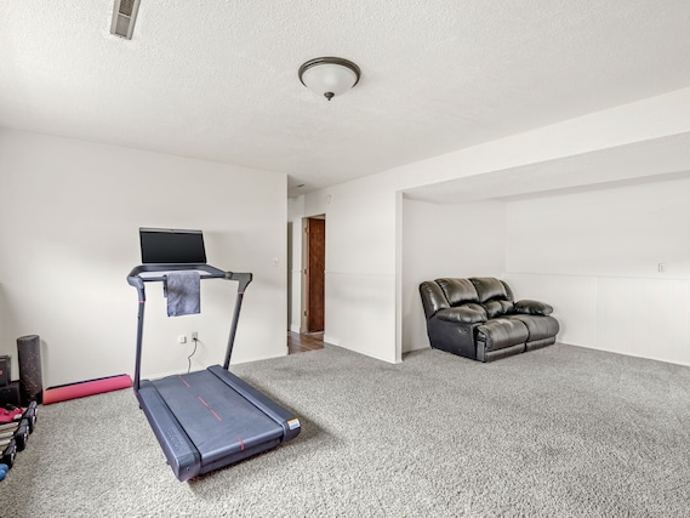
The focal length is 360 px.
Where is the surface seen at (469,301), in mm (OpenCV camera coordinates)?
(1810, 617, 5276)

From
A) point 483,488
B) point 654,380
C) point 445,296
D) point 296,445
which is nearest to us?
point 483,488

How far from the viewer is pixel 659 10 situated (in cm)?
164

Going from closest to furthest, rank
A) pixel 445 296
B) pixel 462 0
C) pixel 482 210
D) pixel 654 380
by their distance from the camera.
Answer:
pixel 462 0
pixel 654 380
pixel 445 296
pixel 482 210

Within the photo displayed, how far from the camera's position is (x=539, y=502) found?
189 centimetres

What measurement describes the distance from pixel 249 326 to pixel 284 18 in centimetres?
349

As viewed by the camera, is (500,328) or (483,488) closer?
(483,488)

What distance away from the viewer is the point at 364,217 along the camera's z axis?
4.92 meters

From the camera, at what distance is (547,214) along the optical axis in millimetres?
5818

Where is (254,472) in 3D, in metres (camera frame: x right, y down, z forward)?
(-0.54, 1.27, 2.12)

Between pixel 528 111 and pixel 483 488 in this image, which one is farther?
pixel 528 111

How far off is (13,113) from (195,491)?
10.1ft

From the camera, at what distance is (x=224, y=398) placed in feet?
9.32

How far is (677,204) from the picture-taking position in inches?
182

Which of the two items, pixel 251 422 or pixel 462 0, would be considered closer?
pixel 462 0

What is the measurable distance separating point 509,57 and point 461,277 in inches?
163

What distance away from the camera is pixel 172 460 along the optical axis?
1986 mm

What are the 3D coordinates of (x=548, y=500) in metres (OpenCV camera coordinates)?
(1.06, 1.26, 1.91)

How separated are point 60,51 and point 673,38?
3188mm

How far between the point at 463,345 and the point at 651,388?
1.80 metres

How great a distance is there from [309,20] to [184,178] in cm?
278

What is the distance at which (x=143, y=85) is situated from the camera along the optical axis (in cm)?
229

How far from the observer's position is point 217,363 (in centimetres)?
416
